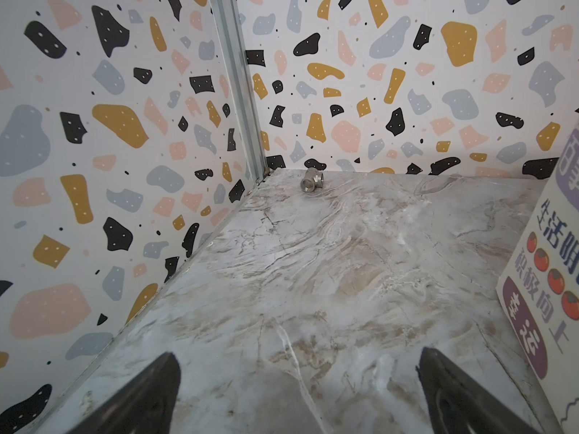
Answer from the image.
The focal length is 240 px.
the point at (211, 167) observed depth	0.46 metres.
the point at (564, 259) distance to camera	0.13 metres.
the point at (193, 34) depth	0.40 metres.
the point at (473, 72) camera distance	0.37 metres.
